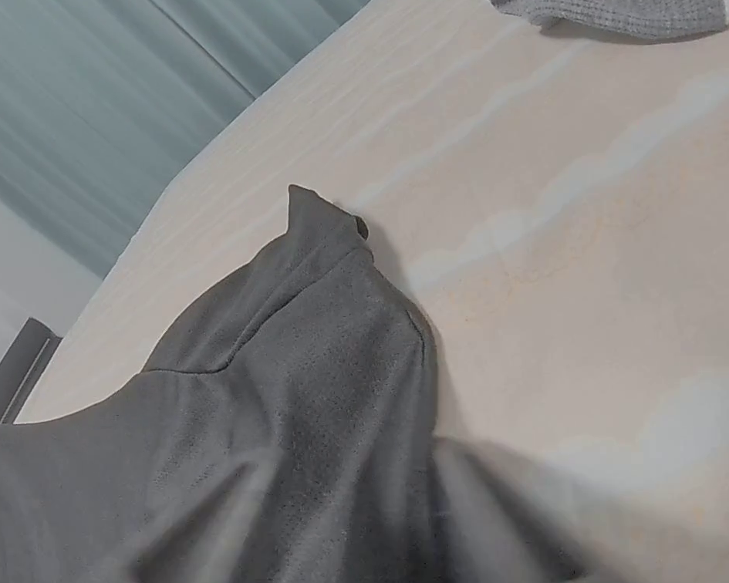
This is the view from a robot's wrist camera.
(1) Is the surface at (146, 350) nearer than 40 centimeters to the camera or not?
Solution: yes
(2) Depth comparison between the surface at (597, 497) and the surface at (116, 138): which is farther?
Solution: the surface at (116, 138)
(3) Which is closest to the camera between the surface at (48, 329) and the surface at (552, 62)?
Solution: the surface at (552, 62)
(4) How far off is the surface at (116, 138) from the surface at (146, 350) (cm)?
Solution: 166.6 centimeters
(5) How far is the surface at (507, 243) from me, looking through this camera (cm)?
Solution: 12.0 centimeters
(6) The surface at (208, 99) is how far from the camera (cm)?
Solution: 135.8 centimeters
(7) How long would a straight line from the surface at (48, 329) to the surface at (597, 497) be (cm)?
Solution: 254.2 centimeters
